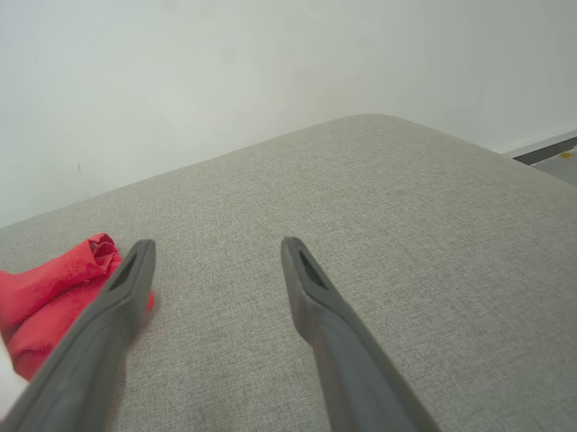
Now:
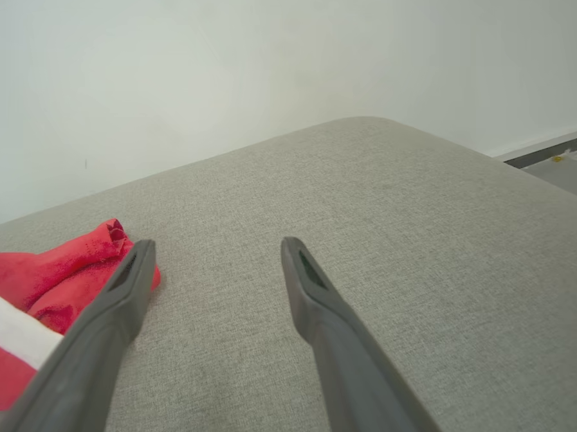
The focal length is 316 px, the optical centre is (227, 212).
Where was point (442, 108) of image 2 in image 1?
[449, 105]
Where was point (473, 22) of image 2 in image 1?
[481, 15]
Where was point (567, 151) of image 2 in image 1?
[576, 147]
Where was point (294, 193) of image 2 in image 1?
[299, 200]
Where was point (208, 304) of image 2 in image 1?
[207, 331]
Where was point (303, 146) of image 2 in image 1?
[307, 147]
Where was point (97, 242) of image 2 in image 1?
[79, 262]
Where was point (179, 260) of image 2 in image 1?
[174, 277]
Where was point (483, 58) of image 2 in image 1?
[491, 51]
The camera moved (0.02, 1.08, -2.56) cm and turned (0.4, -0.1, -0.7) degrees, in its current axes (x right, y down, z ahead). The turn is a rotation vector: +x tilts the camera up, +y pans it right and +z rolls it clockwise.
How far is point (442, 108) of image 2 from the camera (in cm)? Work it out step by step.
Match in image 1: (449, 105)
Lens distortion: small
Corrected for the turn = (449, 105) rotated by (-0.4, 0.1, 0.7) degrees = (451, 110)
Parallax in x = 451 - 442 = 9 px, too small to triangulate
Estimated depth ≈ 69.1 cm
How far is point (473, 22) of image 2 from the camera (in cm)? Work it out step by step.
Match in image 1: (481, 15)
Lens distortion: too large to triangulate
Estimated depth ≈ 61.3 cm
